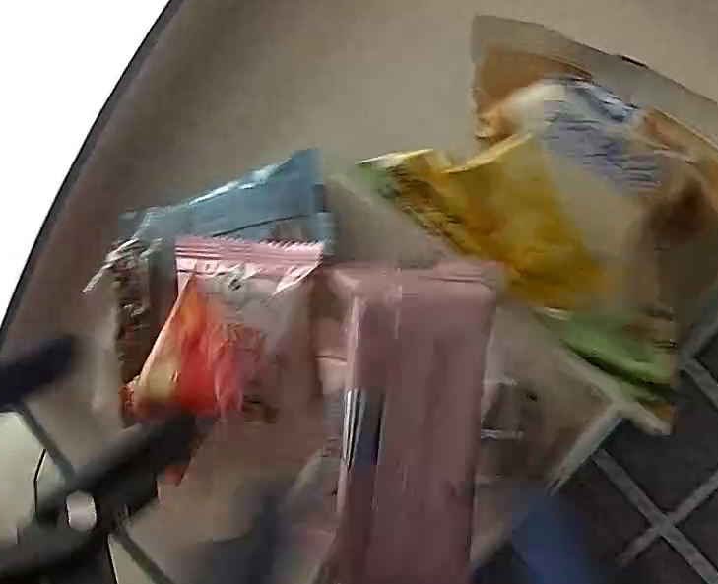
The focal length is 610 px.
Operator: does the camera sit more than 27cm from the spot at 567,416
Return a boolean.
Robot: False
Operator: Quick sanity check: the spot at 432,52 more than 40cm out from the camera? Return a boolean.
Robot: False
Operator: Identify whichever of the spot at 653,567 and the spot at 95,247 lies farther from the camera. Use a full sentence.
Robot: Between the spot at 95,247 and the spot at 653,567, the one that lies farther from the camera is the spot at 95,247.
